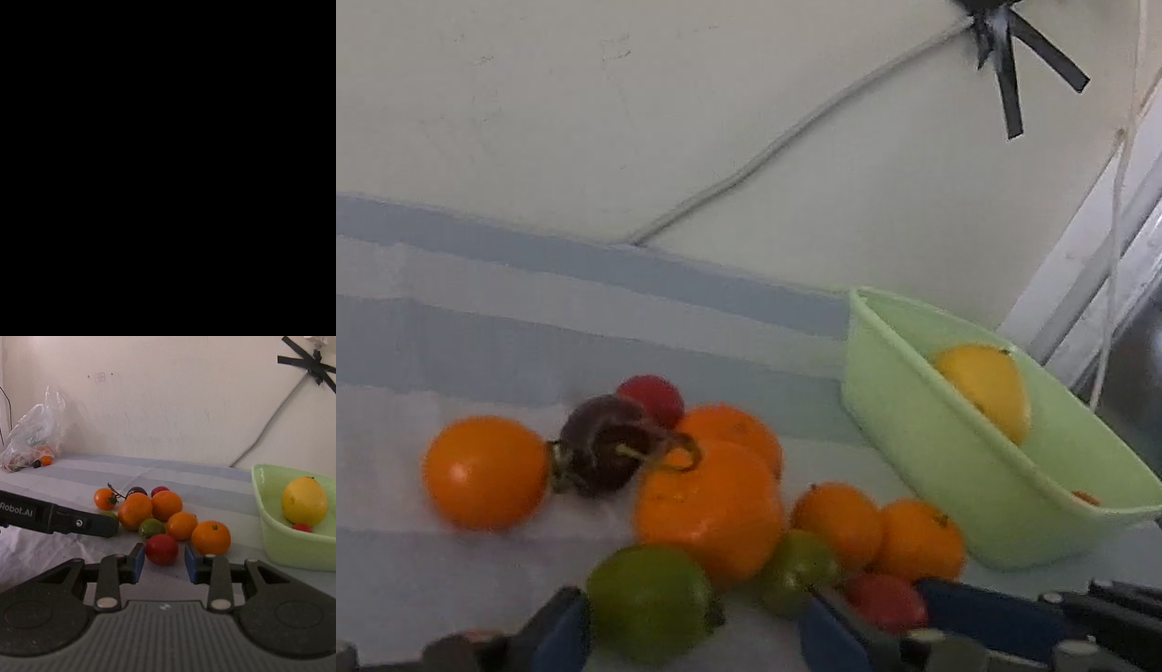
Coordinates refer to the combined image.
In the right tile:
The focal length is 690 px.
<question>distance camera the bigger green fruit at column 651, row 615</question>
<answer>around 14.3 centimetres</answer>
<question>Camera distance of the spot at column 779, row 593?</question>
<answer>around 18.3 centimetres</answer>
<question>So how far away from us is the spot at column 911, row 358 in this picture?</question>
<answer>around 29.2 centimetres</answer>
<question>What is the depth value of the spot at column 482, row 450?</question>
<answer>around 15.7 centimetres</answer>
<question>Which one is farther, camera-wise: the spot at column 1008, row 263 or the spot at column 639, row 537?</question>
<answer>the spot at column 1008, row 263</answer>
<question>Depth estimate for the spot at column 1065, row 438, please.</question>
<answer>around 38.8 centimetres</answer>
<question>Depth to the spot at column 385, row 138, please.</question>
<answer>around 32.0 centimetres</answer>
